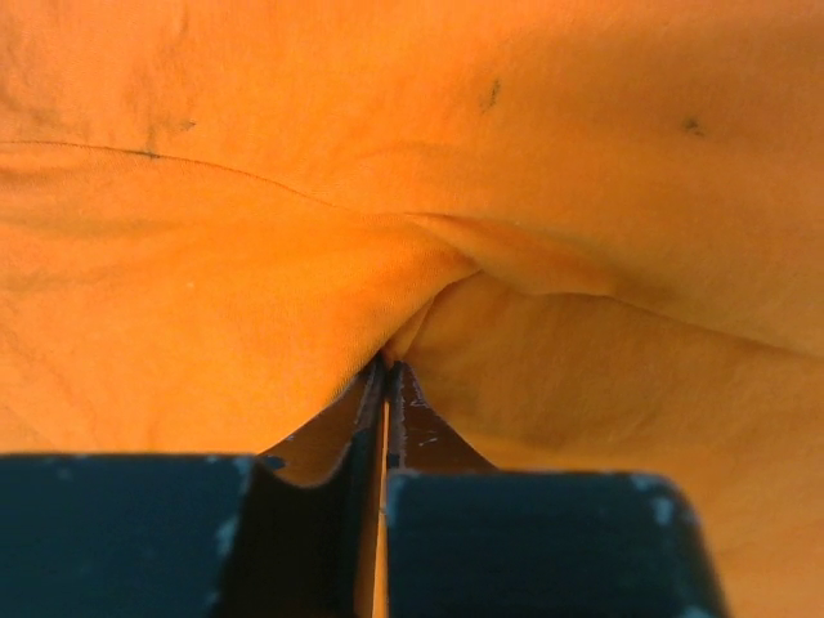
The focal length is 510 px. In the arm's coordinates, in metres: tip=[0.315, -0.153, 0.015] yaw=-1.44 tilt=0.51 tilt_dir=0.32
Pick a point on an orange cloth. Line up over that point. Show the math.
Orange cloth: pixel (554, 205)
Spot straight below the gripper: (390, 369)
Offset right in the image ~ 0.039 m
Offset up in the image ~ 0.052 m
Image right, in the arm's axes = (cos(yaw), sin(yaw)) = (cos(-1.44), sin(-1.44)) = (0.130, -0.991)
Image up, in the arm's axes = (-sin(yaw), cos(yaw)) = (0.991, 0.130)
Move = offset right * image right + offset up * image up = 0.039 * (0.130, -0.991) + 0.052 * (0.991, 0.130) = (0.057, -0.032) m
Target = tip + move = (0.315, -0.153) + (0.057, -0.032) = (0.372, -0.185) m
Length of the move = sqrt(0.057**2 + (-0.032)**2) = 0.065 m
Lined up already (within 0.02 m)? 0.065 >= 0.02, so no
